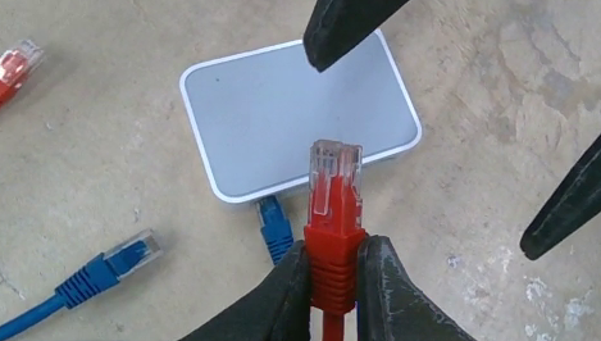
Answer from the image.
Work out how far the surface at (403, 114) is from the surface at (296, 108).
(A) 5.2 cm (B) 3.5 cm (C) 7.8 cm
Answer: (A) 5.2 cm
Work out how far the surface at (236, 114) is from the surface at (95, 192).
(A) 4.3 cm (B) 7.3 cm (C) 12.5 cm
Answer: (B) 7.3 cm
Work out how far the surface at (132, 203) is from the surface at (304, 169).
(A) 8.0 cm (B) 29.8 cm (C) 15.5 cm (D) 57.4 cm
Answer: (A) 8.0 cm
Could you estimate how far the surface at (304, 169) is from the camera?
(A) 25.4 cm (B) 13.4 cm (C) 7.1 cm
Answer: (A) 25.4 cm
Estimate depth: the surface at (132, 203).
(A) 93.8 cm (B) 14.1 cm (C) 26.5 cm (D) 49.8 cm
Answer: (C) 26.5 cm
